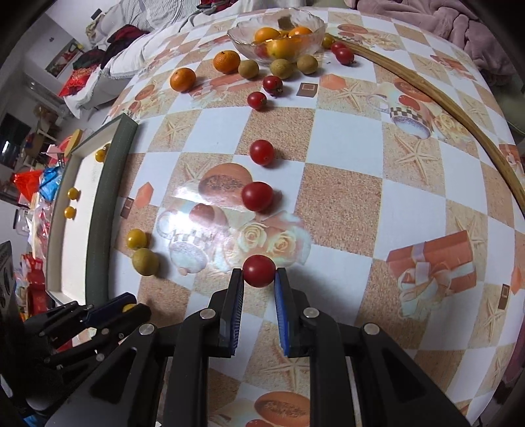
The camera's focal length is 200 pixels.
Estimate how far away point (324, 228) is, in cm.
14.3
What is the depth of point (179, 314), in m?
0.16
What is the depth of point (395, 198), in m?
0.13
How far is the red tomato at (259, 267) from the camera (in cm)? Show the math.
Real span ≈ 2.0 cm
Endpoints: (259, 254), (259, 287)
Span in the image = 287 - 254 = 33 px
Distance from the camera = focal length · real span / span in the image = 200 · 2.0 / 33 = 12.1 cm
